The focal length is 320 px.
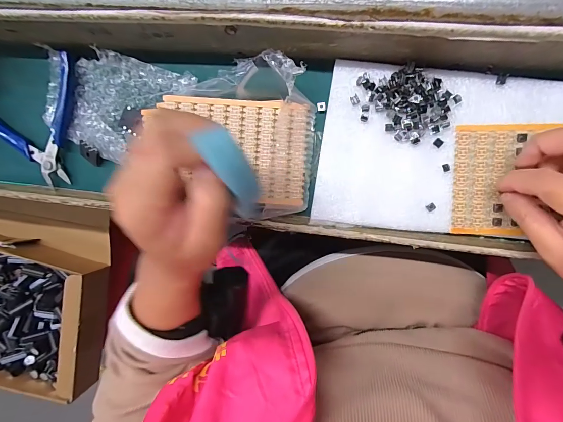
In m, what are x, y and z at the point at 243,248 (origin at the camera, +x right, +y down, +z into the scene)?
(-0.055, 0.054, 0.468)

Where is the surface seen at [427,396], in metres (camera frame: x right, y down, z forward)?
(0.092, 0.117, 0.199)

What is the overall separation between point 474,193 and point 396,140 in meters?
0.075

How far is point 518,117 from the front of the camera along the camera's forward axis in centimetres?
24.2

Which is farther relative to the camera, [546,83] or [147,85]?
[147,85]

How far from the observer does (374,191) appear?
10.36 inches

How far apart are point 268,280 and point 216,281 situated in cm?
11.5

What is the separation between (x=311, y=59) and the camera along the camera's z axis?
266 mm

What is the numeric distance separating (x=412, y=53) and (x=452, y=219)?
134 millimetres

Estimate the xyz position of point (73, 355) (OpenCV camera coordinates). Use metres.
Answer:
(-0.339, 0.236, 0.537)

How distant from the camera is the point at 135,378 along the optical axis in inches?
10.36

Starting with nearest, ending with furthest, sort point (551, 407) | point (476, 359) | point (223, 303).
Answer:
point (551, 407) → point (476, 359) → point (223, 303)

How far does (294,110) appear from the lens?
272mm

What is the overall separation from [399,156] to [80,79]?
0.302 meters

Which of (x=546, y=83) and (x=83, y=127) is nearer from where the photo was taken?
(x=546, y=83)

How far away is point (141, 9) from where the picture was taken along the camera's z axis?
237mm

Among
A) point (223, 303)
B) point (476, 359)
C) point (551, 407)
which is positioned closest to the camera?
point (551, 407)

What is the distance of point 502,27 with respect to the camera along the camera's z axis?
0.644 ft

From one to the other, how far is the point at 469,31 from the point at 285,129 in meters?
0.145

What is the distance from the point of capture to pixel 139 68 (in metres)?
0.292

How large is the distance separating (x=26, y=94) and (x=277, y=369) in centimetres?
35.0

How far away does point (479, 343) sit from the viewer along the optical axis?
251mm
